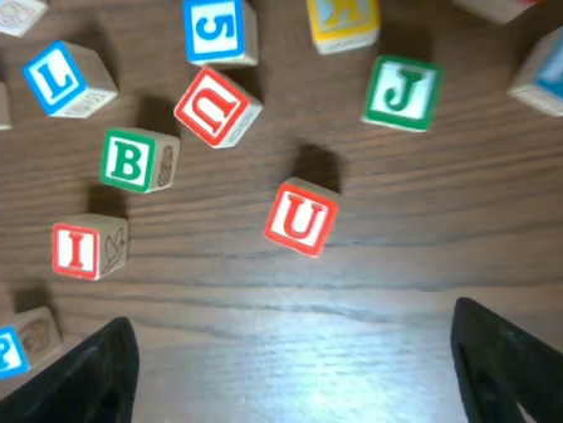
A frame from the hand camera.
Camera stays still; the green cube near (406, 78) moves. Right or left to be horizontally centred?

Left.

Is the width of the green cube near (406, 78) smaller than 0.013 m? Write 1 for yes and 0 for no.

0

